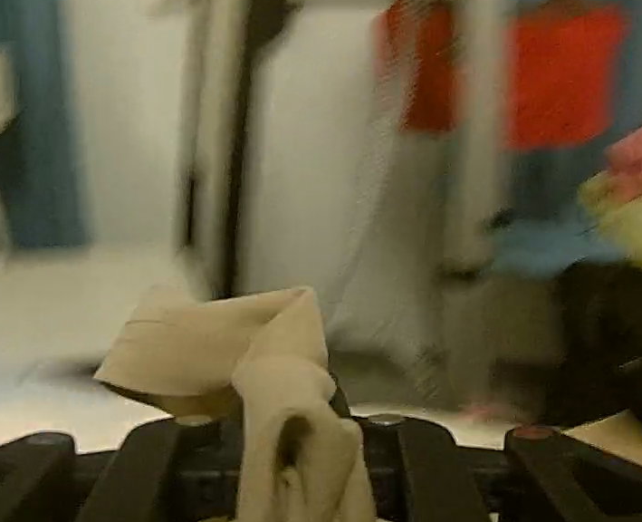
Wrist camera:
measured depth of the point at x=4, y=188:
155.5 cm
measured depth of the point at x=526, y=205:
120.7 cm
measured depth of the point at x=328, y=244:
150.1 cm
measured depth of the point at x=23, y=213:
157.5 cm
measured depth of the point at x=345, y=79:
136.7 cm
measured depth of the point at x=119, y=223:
165.2 cm
